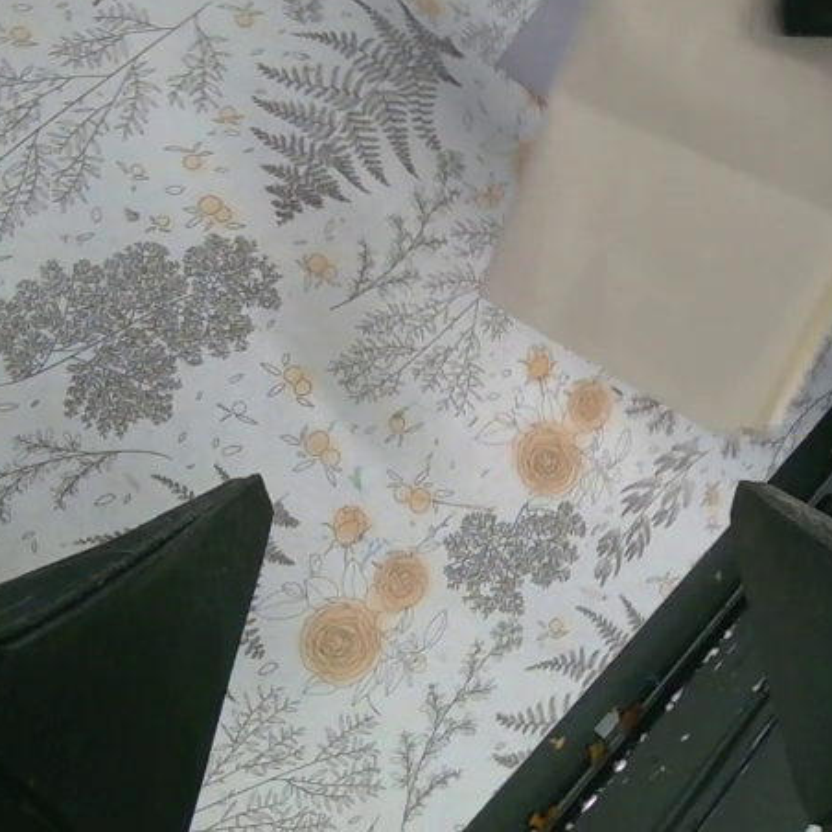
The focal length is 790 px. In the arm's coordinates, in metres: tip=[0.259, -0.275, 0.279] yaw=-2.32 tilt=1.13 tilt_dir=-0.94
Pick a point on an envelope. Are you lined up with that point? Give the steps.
Envelope: at (724, 150)
Going straight down, the gripper lands at: (297, 544)
Error right in the image: about 0.066 m
Error up in the image: about 0.093 m
Image right, in the arm's axes = (cos(yaw), sin(yaw)) = (cos(-2.32), sin(-2.32)) = (-0.681, -0.732)
Image up, in the arm's axes = (-sin(yaw), cos(yaw)) = (0.732, -0.681)
Move = error right * image right + error up * image up = 0.066 * (-0.681, -0.732) + 0.093 * (0.732, -0.681) = (0.023, -0.112) m
New position = tip + move = (0.259, -0.275) + (0.023, -0.112) = (0.282, -0.387) m
Distance to move = sqrt(0.023^2 + (-0.112)^2) = 0.114 m
Lined up (within 0.02 m)? 0.114 >= 0.02, so no
